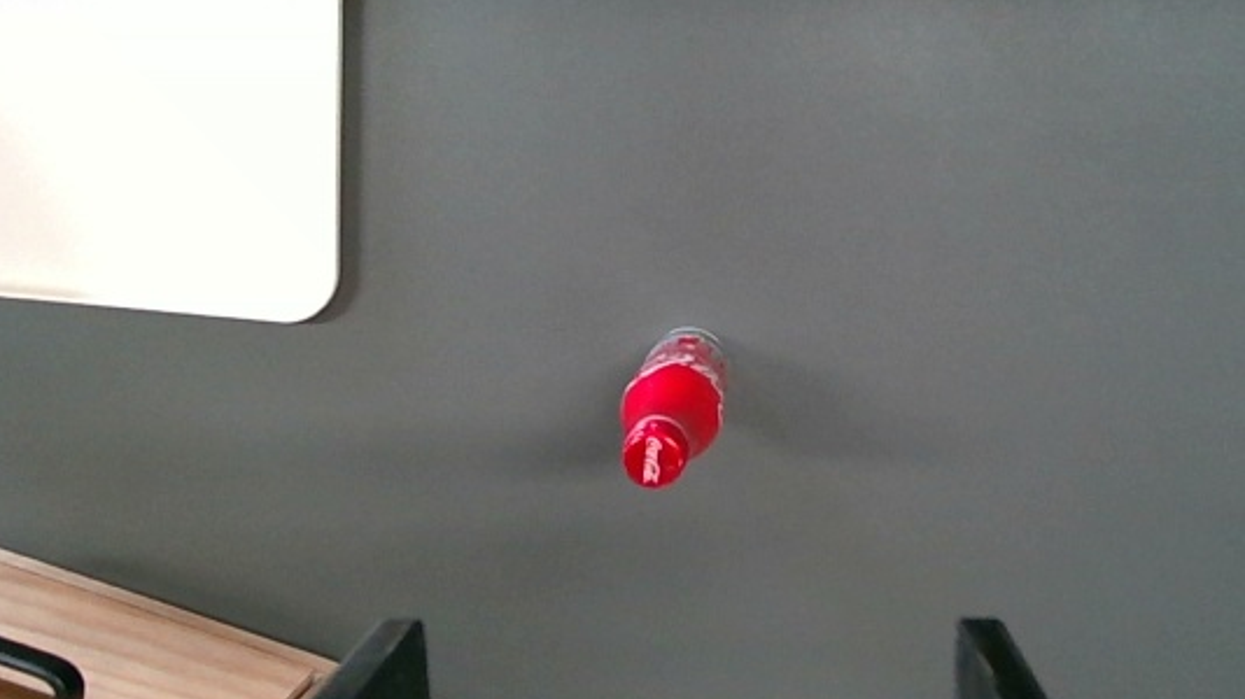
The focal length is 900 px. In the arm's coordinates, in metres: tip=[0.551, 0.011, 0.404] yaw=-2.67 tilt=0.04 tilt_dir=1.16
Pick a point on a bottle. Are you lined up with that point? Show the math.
Bottle: pixel (672, 397)
Going straight down, the gripper lands at: (743, 314)
Gap right in the image ≈ -0.030 m
Gap up in the image ≈ -0.019 m
Image right, in the arm's axes = (cos(yaw), sin(yaw)) = (cos(-2.67), sin(-2.67)) = (-0.891, -0.454)
Image up, in the arm's axes = (-sin(yaw), cos(yaw)) = (0.454, -0.891)
Move = gap right · image right + gap up · image up = -0.030 · (-0.891, -0.454) + (-0.019) · (0.454, -0.891) = (0.018, 0.031) m
Goal = tip + move = (0.551, 0.011) + (0.018, 0.031) = (0.569, 0.042) m
Length of the move = √(0.018² + 0.031²) = 0.036 m
Lined up (within 0.02 m)? 0.036 ≥ 0.02, so no
